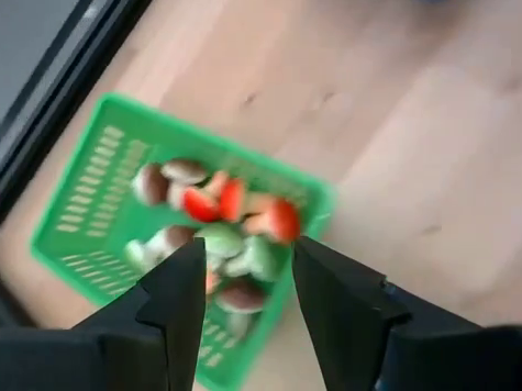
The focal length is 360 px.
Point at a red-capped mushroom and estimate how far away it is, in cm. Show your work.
Position in the image: (276, 222)
Edge pixels: (269, 237), (280, 198)
Apparent span = sqrt((280 - 269)**2 + (237 - 198)**2) = 41 px
Real span ~ 2.4 cm
Depth = focal length * real span / apparent span = 360 * 2.4 / 41 = 21.1 cm
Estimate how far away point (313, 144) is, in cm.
22.6
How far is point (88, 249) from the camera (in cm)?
24.8
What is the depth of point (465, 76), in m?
0.203
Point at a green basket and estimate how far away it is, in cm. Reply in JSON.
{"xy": [96, 219], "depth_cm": 24.9}
